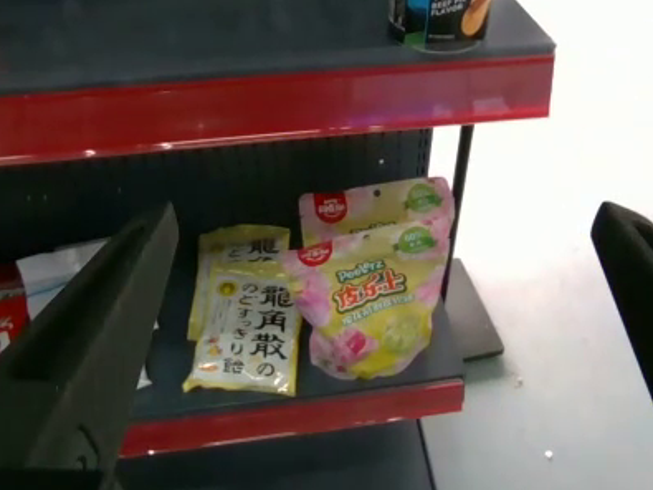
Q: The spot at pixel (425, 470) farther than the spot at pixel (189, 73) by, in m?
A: Depth-wise, the spot at pixel (425, 470) exceeds the spot at pixel (189, 73) by 0.673 meters.
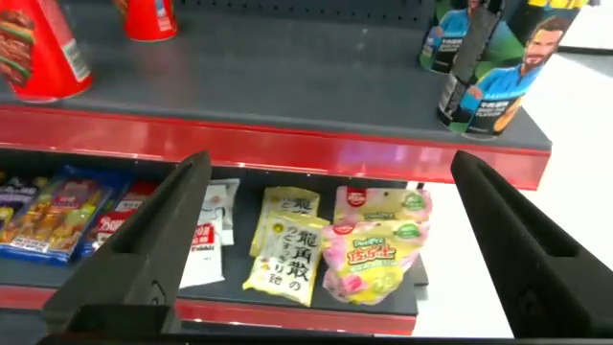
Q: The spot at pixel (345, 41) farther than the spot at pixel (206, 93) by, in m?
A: Depth-wise, the spot at pixel (345, 41) exceeds the spot at pixel (206, 93) by 0.125 meters.
